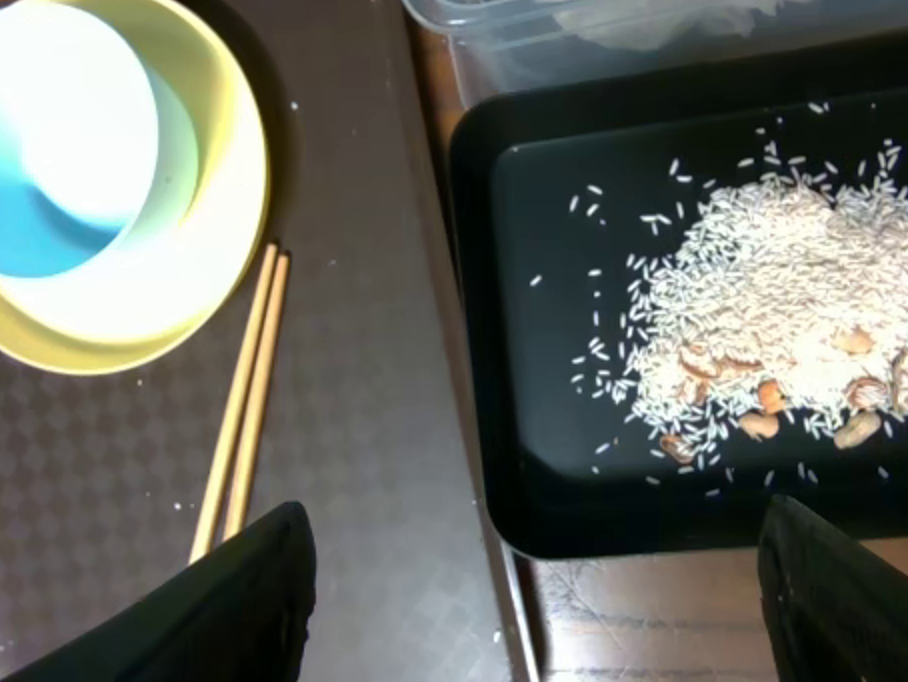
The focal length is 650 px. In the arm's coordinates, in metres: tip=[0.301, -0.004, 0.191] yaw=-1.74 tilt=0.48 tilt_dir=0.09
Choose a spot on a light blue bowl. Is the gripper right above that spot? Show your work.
Light blue bowl: pixel (39, 119)
Spot straight below the gripper: (584, 413)
Error right in the picture: about -0.268 m
Error up in the picture: about 0.139 m
Picture right, in the arm's axes = (cos(yaw), sin(yaw)) = (cos(-1.74), sin(-1.74)) = (-0.168, -0.986)
Picture up, in the arm's axes = (-sin(yaw), cos(yaw)) = (0.986, -0.168)
Move = error right * picture right + error up * picture up = -0.268 * (-0.168, -0.986) + 0.139 * (0.986, -0.168) = (0.182, 0.241) m
New position = tip + move = (0.301, -0.004) + (0.182, 0.241) = (0.483, 0.237) m
Distance to move = sqrt(0.182^2 + 0.241^2) = 0.302 m
Lined up (within 0.02 m)? 0.302 >= 0.02, so no
